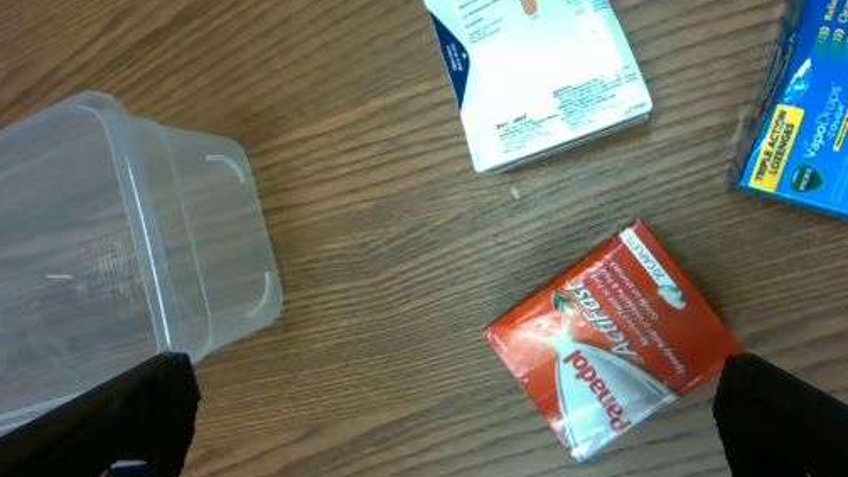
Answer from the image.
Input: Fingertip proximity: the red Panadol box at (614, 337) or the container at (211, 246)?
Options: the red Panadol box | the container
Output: the red Panadol box
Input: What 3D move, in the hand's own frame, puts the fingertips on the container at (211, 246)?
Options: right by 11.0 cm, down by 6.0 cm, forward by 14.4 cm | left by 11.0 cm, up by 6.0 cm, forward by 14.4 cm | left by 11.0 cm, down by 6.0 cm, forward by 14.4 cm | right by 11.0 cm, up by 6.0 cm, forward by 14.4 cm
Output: left by 11.0 cm, down by 6.0 cm, forward by 14.4 cm
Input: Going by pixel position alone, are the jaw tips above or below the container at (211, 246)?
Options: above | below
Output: below
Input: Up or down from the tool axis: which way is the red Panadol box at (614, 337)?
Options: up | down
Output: down
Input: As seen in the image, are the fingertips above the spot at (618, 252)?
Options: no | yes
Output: no
